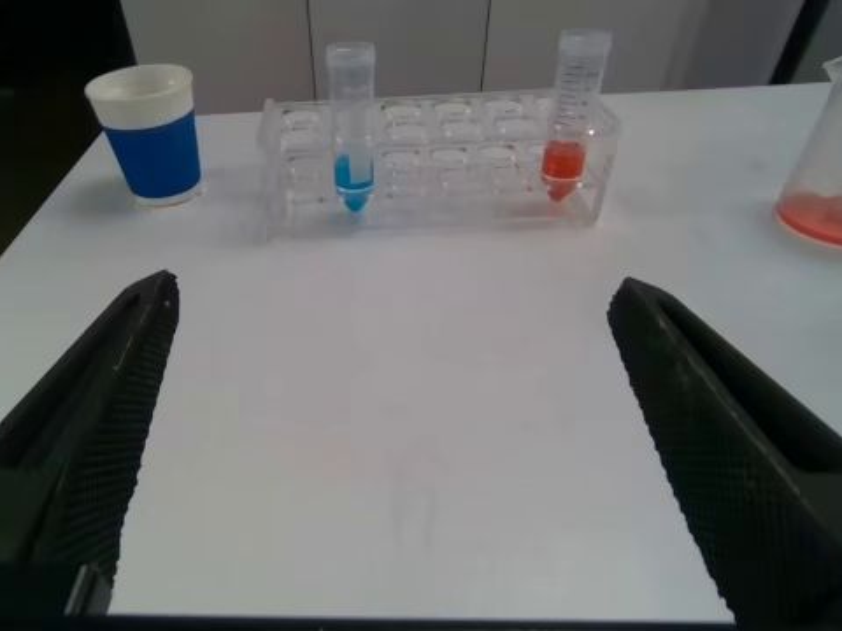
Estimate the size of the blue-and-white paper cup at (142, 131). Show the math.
Actual span ~ 10.6 cm
Opposite edges: (137, 67), (149, 203)
Span in the image = sqrt((149 - 137)**2 + (203 - 67)**2) = 137 px
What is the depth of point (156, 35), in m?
1.112
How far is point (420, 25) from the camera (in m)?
1.269
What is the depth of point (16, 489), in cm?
6.9
